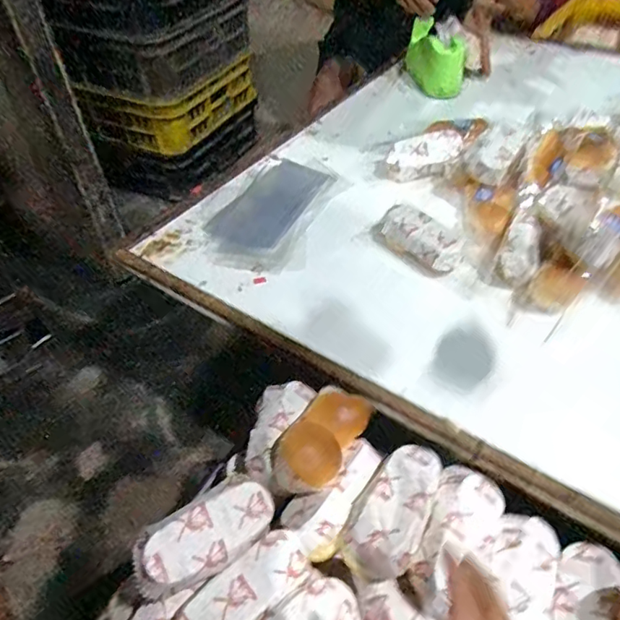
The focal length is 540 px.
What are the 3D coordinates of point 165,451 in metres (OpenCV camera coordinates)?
(-0.250, 0.245, 0.931)

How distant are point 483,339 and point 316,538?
352 millimetres

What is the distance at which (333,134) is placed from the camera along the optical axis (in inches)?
42.85

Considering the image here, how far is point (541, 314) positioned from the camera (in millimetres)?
739

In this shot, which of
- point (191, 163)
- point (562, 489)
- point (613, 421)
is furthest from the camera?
point (191, 163)

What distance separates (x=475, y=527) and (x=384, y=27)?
116.8 centimetres

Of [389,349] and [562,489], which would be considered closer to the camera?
[562,489]

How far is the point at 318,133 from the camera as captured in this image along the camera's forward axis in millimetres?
1093

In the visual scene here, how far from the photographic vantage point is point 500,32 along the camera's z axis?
1337 mm

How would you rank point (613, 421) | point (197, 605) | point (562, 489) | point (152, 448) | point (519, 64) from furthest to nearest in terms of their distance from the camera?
point (519, 64) → point (152, 448) → point (613, 421) → point (562, 489) → point (197, 605)

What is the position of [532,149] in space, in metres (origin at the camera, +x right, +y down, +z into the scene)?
(0.377, -0.271, 0.929)

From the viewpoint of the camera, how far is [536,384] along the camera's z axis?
67.0 cm

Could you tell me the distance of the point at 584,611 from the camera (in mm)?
506

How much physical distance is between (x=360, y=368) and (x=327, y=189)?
0.376 meters

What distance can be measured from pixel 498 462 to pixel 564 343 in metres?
0.210

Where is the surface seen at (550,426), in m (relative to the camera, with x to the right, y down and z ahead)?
(0.280, 0.136, 0.627)

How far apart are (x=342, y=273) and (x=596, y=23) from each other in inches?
52.48

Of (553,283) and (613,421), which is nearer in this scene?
(613,421)

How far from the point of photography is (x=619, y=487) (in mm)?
576

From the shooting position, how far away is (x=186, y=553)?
0.498m

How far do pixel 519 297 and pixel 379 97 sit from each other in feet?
2.038

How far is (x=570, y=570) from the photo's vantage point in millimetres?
540

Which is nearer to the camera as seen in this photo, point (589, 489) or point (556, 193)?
point (589, 489)
